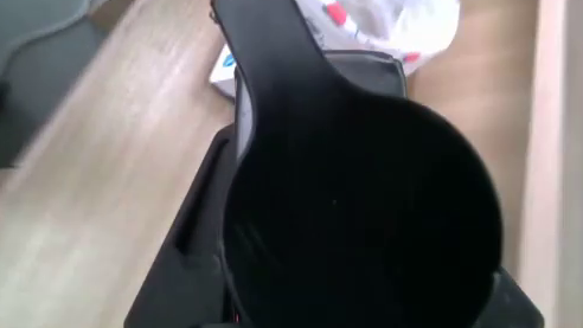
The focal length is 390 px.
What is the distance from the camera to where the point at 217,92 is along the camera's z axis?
41.2 centimetres

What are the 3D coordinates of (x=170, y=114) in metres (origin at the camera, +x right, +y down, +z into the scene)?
(-0.117, -0.048, 0.367)

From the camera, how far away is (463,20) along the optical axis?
711 millimetres

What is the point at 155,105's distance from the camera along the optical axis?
0.356 meters

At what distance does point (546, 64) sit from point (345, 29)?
0.695 ft

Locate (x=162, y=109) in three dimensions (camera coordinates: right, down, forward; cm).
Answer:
(-12.3, -5.2, 36.1)

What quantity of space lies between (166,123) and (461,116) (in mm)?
490

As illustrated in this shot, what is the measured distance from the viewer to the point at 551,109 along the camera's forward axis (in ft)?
1.260

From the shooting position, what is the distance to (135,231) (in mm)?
336

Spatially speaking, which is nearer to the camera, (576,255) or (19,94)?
(576,255)

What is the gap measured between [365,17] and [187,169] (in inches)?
15.34

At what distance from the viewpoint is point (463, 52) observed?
705mm

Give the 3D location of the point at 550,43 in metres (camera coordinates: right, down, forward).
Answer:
(0.276, -0.129, 0.423)

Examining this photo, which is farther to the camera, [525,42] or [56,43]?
[56,43]

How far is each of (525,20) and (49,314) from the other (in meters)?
0.737

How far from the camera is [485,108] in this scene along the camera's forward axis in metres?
0.624

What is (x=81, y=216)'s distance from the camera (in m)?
0.301

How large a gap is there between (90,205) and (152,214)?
2.22 inches

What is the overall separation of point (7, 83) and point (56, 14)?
0.708 feet

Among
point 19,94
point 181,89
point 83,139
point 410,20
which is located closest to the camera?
point 83,139

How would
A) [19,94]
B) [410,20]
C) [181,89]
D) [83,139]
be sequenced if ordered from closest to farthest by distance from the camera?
1. [83,139]
2. [181,89]
3. [410,20]
4. [19,94]

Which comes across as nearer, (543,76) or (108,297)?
(108,297)

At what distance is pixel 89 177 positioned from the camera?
308mm
